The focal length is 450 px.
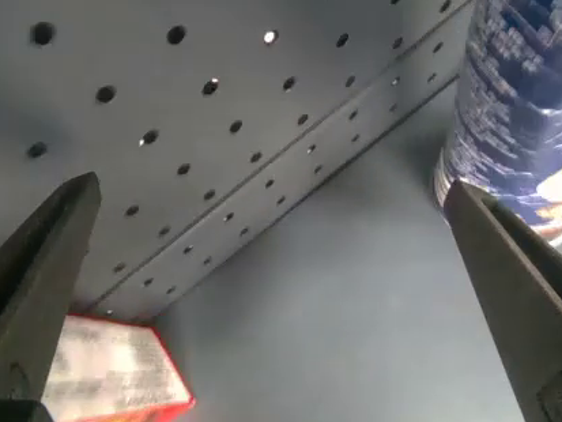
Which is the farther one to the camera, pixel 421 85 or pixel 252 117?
pixel 421 85

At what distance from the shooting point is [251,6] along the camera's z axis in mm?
135

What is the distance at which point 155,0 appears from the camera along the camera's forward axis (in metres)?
0.11

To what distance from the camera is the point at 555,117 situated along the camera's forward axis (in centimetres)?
14.3

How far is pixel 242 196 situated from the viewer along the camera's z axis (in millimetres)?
214

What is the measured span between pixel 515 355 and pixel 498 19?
9.5cm

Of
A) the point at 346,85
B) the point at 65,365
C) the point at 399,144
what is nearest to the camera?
the point at 65,365

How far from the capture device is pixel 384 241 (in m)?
0.24

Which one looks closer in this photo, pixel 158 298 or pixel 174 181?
pixel 174 181

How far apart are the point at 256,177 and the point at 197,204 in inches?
1.22

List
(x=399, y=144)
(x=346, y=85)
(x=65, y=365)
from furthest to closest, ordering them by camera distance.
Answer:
(x=399, y=144)
(x=346, y=85)
(x=65, y=365)

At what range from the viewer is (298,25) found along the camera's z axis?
15.4 centimetres

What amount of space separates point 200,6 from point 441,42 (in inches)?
5.65

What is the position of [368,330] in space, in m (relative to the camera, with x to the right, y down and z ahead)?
(0.042, 0.058, 0.222)

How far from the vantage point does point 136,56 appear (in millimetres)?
122

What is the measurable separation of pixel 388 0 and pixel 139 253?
14.6 cm

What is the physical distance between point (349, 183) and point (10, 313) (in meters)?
0.20

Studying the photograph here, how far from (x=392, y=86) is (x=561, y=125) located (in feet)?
0.30

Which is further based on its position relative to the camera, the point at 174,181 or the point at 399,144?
the point at 399,144

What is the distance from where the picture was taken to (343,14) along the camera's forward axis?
164 millimetres

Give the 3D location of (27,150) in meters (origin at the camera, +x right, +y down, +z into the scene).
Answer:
(-0.072, -0.017, 0.121)

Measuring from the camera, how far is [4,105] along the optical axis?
10.7 centimetres

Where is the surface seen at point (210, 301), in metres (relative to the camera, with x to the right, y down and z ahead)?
(-0.039, 0.050, 0.243)
